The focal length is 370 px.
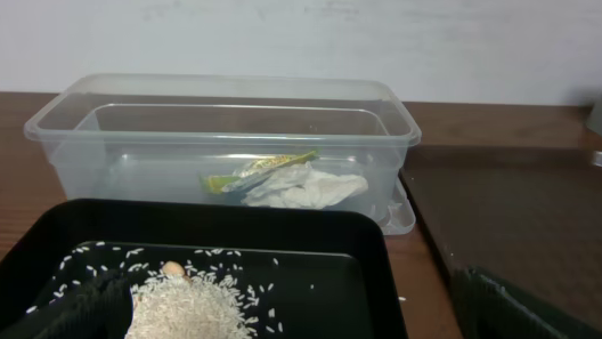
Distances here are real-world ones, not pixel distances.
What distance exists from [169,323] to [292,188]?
0.151 m

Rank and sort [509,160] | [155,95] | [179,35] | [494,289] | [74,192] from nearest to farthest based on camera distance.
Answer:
[494,289], [74,192], [155,95], [509,160], [179,35]

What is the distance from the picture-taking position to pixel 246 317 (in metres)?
0.267

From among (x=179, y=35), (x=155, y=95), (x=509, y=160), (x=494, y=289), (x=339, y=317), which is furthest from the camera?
(x=179, y=35)

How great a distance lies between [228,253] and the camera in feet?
1.041

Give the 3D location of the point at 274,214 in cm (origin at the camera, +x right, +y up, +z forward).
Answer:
(-2.2, -3.6, 30.8)

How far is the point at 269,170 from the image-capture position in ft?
1.002

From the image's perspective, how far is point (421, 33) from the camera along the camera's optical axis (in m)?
0.565

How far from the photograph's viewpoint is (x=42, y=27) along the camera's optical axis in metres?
0.527

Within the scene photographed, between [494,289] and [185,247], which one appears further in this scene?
[185,247]

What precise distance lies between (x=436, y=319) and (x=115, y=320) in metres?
0.250

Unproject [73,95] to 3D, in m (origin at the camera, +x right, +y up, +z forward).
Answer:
(-0.219, 0.071, 0.345)

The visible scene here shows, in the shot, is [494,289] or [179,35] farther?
[179,35]

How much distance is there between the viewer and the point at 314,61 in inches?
22.76

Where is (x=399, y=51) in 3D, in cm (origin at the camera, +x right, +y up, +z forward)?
(15.4, 18.4, 57.8)

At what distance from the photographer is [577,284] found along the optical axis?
314 millimetres

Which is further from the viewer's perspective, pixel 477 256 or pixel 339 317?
pixel 477 256

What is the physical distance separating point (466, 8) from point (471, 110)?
6.19 inches

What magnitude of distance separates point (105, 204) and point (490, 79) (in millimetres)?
593

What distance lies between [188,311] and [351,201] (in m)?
0.163

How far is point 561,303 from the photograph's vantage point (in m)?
0.297

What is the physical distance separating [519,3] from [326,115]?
376 millimetres

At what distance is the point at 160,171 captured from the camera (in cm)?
30.3
